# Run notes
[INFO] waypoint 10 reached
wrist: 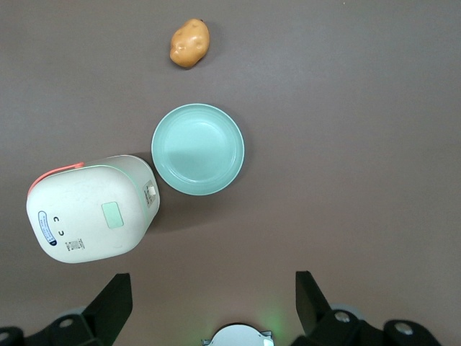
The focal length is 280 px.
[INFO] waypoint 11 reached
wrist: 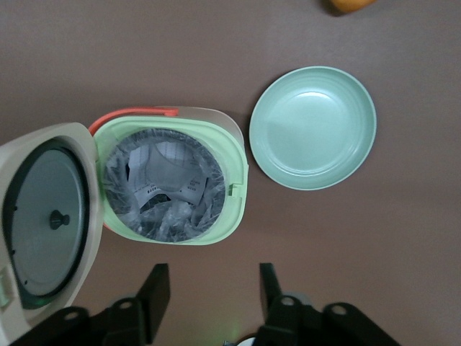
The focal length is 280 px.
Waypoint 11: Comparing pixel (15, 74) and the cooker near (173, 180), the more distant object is pixel (15, 74).
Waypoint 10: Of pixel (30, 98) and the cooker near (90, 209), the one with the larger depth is pixel (30, 98).
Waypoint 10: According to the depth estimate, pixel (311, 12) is 563 millimeters from the camera.
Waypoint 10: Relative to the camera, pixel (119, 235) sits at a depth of 470 millimeters.
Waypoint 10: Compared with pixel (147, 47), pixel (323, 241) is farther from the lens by 106 millimeters.
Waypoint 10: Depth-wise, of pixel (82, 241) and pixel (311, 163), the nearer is pixel (82, 241).
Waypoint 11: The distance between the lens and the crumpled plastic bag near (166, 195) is 348 millimeters.
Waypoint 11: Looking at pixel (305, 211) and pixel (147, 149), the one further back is pixel (305, 211).
